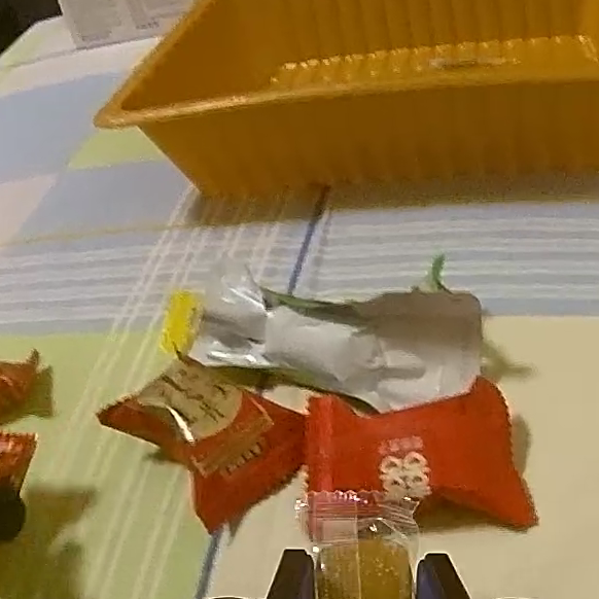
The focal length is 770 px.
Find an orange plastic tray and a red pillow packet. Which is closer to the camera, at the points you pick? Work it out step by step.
Orange plastic tray: at (547, 90), depth ≈ 29.3 cm
Red pillow packet: at (449, 448), depth ≈ 21.6 cm
Comparison: 21.6 < 29.3
Closer: red pillow packet
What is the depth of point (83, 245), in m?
0.373
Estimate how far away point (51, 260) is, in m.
0.368
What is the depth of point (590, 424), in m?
0.240
